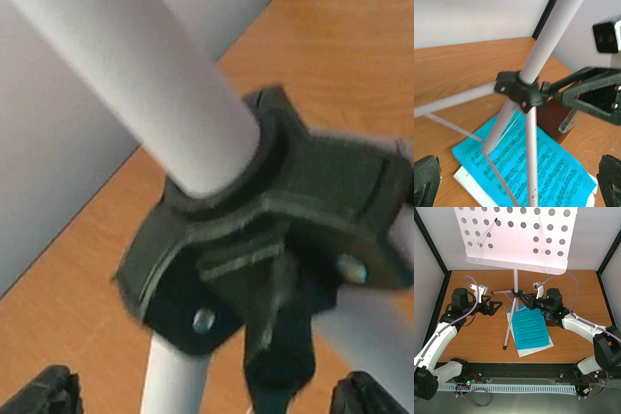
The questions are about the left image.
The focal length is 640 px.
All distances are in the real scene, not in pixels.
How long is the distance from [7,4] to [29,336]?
33.3 cm

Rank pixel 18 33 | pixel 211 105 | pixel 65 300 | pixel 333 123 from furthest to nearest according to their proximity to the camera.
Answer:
pixel 18 33 → pixel 65 300 → pixel 333 123 → pixel 211 105

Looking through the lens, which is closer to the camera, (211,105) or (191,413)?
(211,105)

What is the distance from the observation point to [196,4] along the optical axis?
750mm

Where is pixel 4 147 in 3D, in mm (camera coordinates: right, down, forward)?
(-217, -64, 676)

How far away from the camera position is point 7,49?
2.137 ft

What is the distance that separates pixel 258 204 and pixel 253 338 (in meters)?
0.02

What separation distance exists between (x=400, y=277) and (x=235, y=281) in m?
0.03

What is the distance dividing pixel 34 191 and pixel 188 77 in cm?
63.2

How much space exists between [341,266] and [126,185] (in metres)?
0.54

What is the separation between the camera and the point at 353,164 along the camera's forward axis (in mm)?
109

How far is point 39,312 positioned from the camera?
584 millimetres

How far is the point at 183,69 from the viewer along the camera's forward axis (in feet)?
0.34

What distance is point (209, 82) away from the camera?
106 millimetres

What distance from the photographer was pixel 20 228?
27.88 inches

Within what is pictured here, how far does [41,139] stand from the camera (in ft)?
2.28

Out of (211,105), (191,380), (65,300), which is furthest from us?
(65,300)

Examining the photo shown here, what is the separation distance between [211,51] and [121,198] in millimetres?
247

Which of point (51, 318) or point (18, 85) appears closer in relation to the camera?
point (51, 318)

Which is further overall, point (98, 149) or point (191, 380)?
point (98, 149)

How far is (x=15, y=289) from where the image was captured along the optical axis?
0.64 m

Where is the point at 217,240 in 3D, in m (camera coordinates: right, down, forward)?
(0.002, 0.006, 0.113)

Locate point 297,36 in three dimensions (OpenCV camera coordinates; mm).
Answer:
(91, -172, 638)
